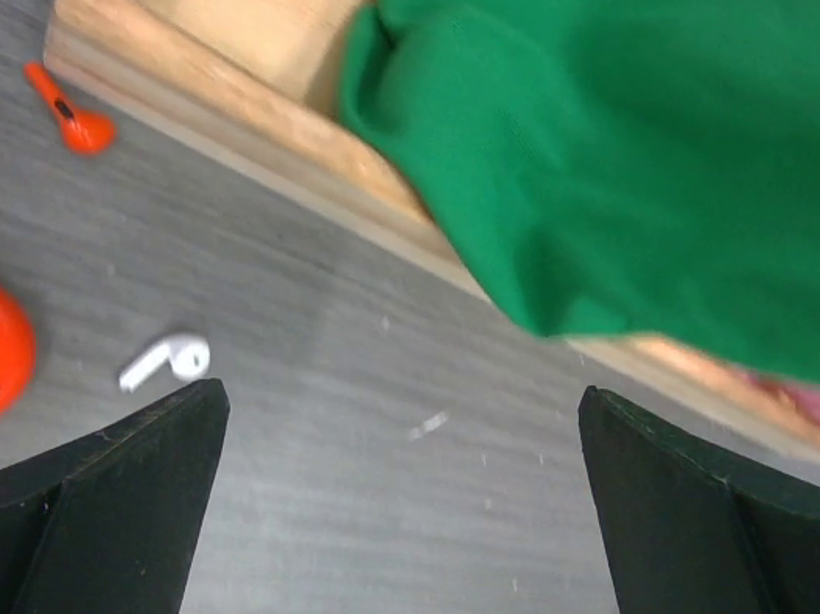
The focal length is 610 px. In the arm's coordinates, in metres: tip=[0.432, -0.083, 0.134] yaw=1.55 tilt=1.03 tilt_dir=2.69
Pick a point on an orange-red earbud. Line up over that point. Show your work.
Orange-red earbud: pixel (86, 131)
Going straight down, the gripper lands at: (238, 369)
Offset right in the image ~ -0.059 m
Offset up in the image ~ 0.081 m
Image right, in the arm's axes = (cos(yaw), sin(yaw)) = (cos(1.55), sin(1.55)) = (0.021, 1.000)
Image up, in the arm's axes = (-sin(yaw), cos(yaw)) = (-1.000, 0.021)
Move = offset right * image right + offset up * image up = -0.059 * (0.021, 1.000) + 0.081 * (-1.000, 0.021) = (-0.082, -0.057) m
Goal = tip + move = (0.432, -0.083) + (-0.082, -0.057) = (0.350, -0.140) m
Distance to move = sqrt((-0.082)**2 + (-0.057)**2) = 0.100 m
Lined up before the move (within 0.02 m)? 0.100 >= 0.02, so no
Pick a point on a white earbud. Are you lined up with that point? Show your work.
White earbud: pixel (185, 348)
Going straight down, the gripper lands at: (238, 369)
Offset right in the image ~ -0.023 m
Offset up in the image ~ 0.009 m
Image right, in the arm's axes = (cos(yaw), sin(yaw)) = (cos(1.55), sin(1.55)) = (0.021, 1.000)
Image up, in the arm's axes = (-sin(yaw), cos(yaw)) = (-1.000, 0.021)
Move = offset right * image right + offset up * image up = -0.023 * (0.021, 1.000) + 0.009 * (-1.000, 0.021) = (-0.009, -0.023) m
Goal = tip + move = (0.432, -0.083) + (-0.009, -0.023) = (0.423, -0.106) m
Distance to move = sqrt((-0.009)**2 + (-0.023)**2) = 0.025 m
Lined up (within 0.02 m)? 0.025 >= 0.02, so no
